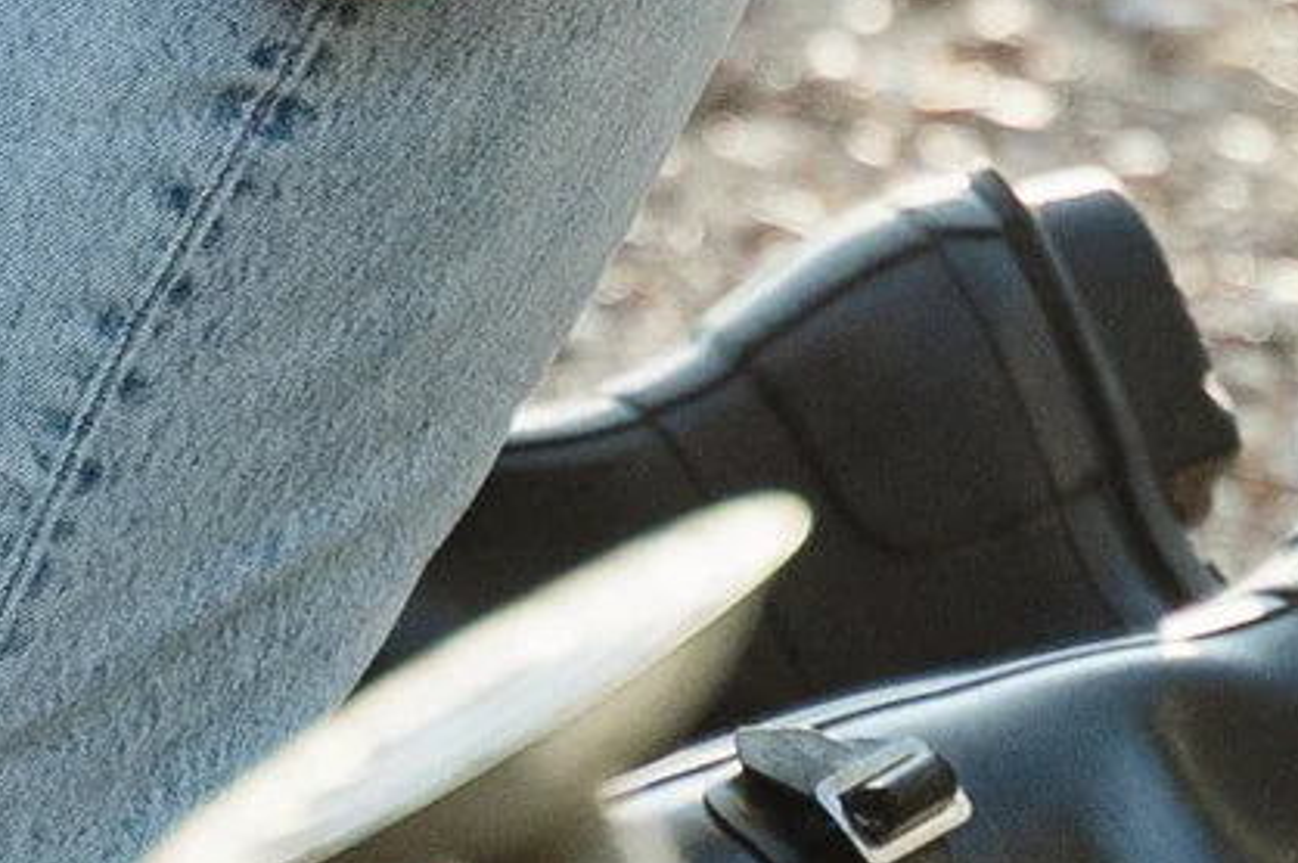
Operator: Distance, the black leather boot @ (898,442) to point (495,240)? (Unit: metres) Digits only.
Robot: 0.31
Operator: Distance, point (169,554) to point (439,100)? (Unit: metres) Digits only.
Robot: 0.11
Operator: Please tell me the depth of point (780,460) as seen from the camera. (Unit: metres) Digits only.
Robot: 1.82
Operator: Depth to the black leather boot @ (898,442), please. (Unit: metres) Digits only.
Robot: 1.81
Operator: please estimate depth for point (495,240)
(Unit: metres) Digits only.
Robot: 1.53
Operator: Let me know whether point (439,100) is farther from the camera than 2.9m. Write 1 for yes and 0 for no.
Robot: 0
